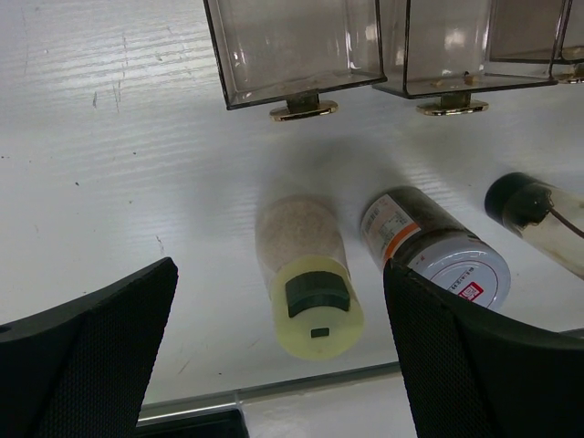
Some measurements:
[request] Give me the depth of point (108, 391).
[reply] Somewhere near 9.5 cm.
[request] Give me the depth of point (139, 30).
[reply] Somewhere near 21.1 cm.
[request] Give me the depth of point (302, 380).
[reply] Somewhere near 34.7 cm.
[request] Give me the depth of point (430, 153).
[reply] Somewhere near 26.3 cm.
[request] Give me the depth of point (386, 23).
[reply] Somewhere near 22.3 cm.
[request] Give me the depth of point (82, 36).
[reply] Somewhere near 20.9 cm.
